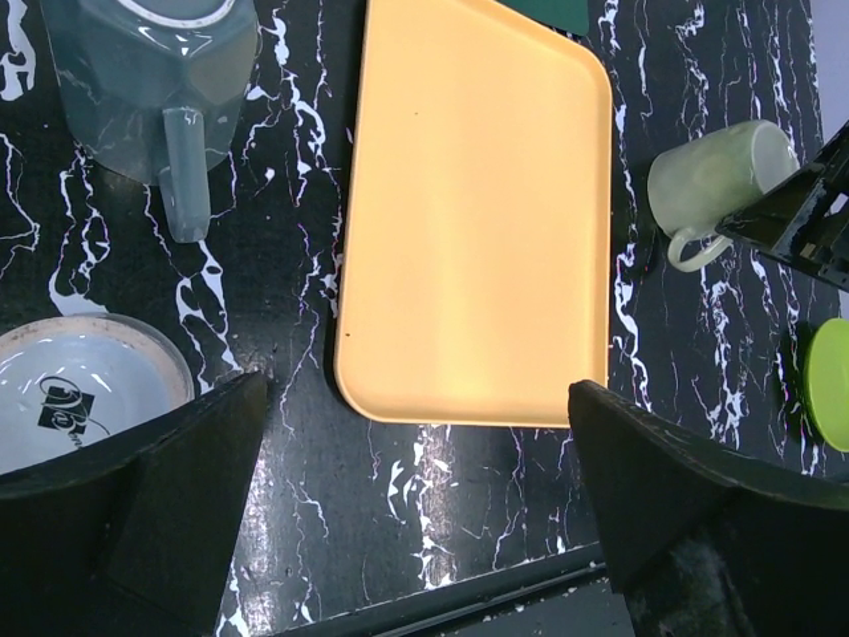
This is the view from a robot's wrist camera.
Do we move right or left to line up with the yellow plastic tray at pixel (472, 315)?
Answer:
Right
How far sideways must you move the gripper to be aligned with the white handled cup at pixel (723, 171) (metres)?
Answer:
Right: 0.231 metres
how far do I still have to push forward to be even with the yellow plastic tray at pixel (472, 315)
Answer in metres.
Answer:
Roughly 0.154 metres
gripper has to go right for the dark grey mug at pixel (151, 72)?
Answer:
No
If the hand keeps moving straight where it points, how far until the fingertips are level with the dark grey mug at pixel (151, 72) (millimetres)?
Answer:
Roughly 103 millimetres
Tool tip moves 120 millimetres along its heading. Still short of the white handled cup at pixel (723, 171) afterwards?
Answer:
Yes
